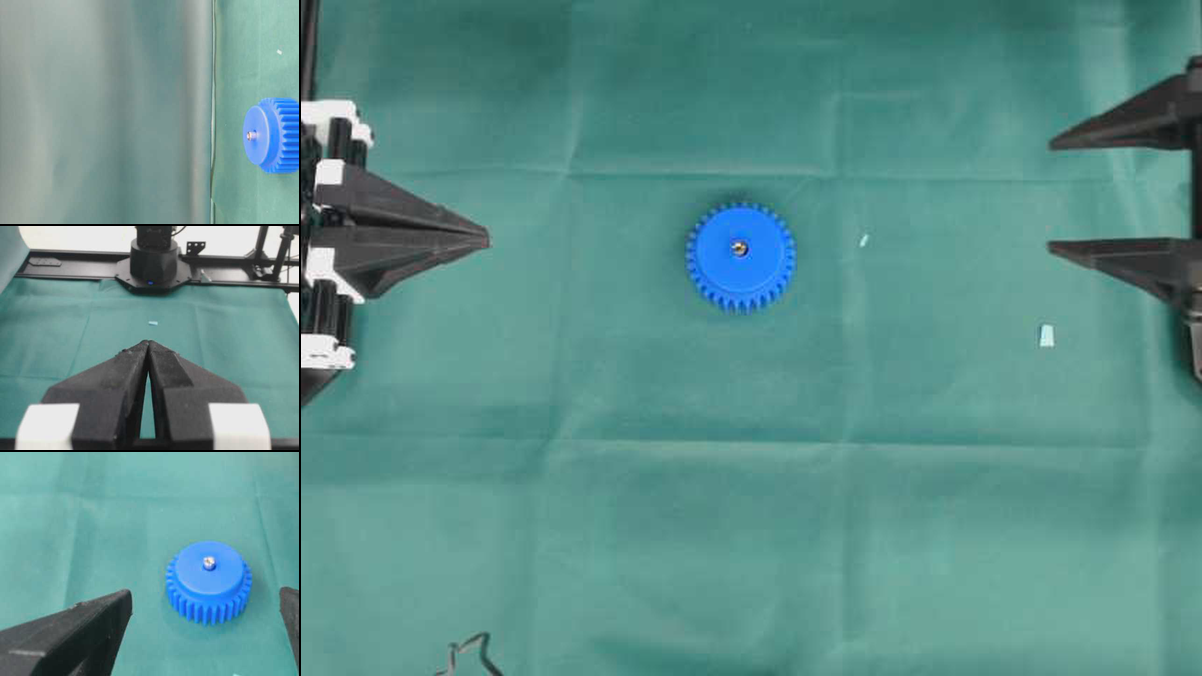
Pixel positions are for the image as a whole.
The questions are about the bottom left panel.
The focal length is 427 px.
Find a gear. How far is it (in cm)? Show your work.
Pixel: (210, 581)
Edges: (165, 582), (251, 582)
Span in pixels = 251 - 165 = 86 px
Physical span ≈ 8.8 cm
Depth = focal length × physical span / span in pixels = 427 × 8.8 / 86 = 43.7 cm
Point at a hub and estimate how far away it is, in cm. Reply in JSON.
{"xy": [210, 563], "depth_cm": 43.0}
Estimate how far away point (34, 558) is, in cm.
47.3
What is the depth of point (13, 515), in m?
0.510
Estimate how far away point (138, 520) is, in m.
0.516
